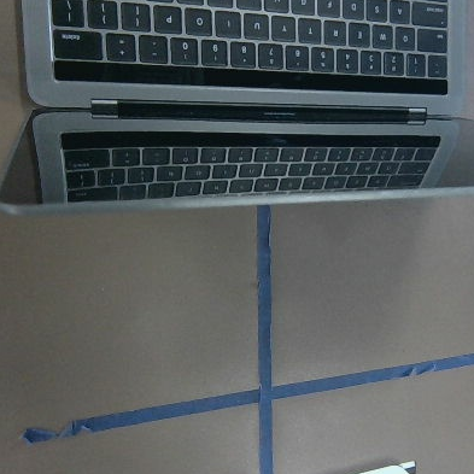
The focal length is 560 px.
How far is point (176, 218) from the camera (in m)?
0.370
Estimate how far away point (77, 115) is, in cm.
32.1
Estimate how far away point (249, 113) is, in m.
0.374
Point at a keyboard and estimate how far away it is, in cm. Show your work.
Pixel: (249, 12)
Edge pixels: (51, 3), (447, 18)
Size in the image = √((447 − 51)² + (18 − 3)²) = 396 px
True size ≈ 27.2 cm
Depth = focal length × true size / size in the image = 560 × 27.2 / 396 = 38.5 cm
